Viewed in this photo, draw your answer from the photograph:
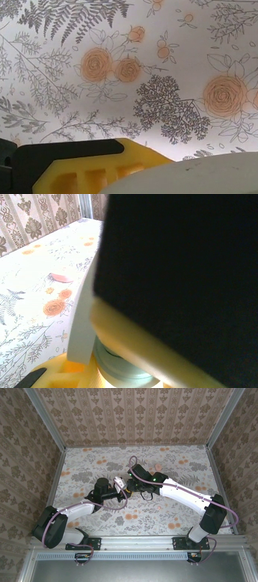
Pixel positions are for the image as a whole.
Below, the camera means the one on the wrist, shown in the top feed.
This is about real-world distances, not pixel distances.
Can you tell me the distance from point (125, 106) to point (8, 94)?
0.549ft

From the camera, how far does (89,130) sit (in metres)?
0.33

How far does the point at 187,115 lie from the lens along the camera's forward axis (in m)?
0.28

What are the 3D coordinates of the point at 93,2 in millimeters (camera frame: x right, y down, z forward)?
(-40, -109, 356)

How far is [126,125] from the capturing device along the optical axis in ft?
1.01

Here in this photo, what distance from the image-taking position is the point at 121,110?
0.31m

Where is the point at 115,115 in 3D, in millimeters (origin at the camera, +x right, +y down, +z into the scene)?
(-14, 20, 316)

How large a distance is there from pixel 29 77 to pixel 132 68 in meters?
0.14

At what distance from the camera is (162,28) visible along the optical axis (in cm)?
31.2

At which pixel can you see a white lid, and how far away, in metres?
(201,193), 0.070 metres

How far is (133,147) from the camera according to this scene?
0.400ft

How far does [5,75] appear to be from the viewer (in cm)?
39.5

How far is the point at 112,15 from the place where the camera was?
0.34 meters

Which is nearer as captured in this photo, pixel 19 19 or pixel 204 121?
pixel 204 121

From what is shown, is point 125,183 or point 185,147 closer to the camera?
point 125,183

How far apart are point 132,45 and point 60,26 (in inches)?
4.08

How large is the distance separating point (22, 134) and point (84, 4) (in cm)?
17.3
